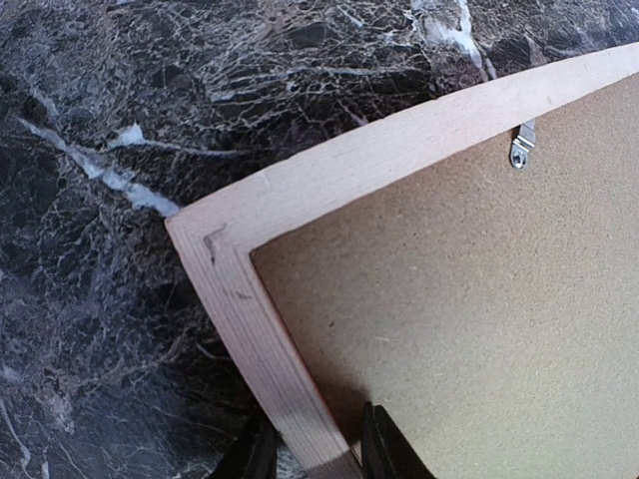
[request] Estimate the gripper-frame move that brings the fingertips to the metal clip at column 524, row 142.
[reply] Move the gripper 7 centimeters to the right, 8 centimeters up and 4 centimeters forward.
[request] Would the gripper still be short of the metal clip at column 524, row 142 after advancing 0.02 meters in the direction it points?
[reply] Yes.
